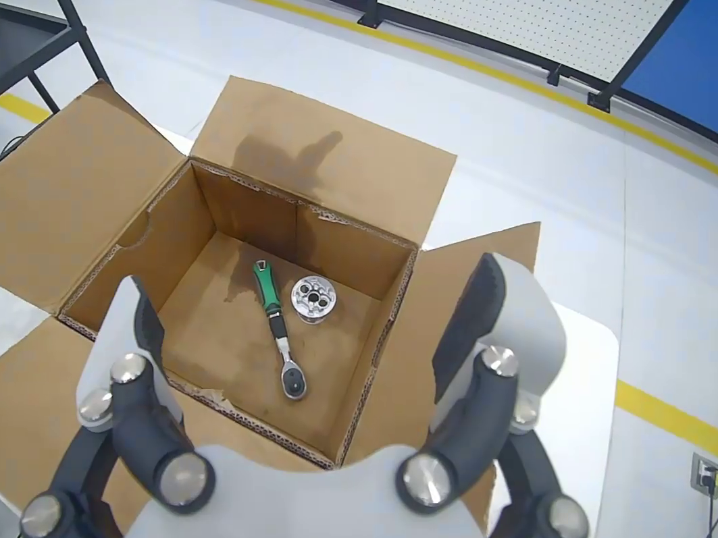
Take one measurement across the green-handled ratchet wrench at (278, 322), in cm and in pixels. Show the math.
Actual span ~ 19.2 cm
Opposite edges: (263, 259), (298, 399)
Apparent span = sqrt((298 - 263)**2 + (399 - 259)**2) = 144 px
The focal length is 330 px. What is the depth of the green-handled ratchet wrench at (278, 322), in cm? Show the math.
Distance = focal length * actual span / apparent span = 330 * 19.2 / 144 = 44.0 cm
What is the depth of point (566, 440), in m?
0.402
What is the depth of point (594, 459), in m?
0.391
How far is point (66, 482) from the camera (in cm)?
6.9
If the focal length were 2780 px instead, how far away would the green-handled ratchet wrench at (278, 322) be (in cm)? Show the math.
Distance = focal length * actual span / apparent span = 2780 * 19.2 / 144 = 370.7 cm
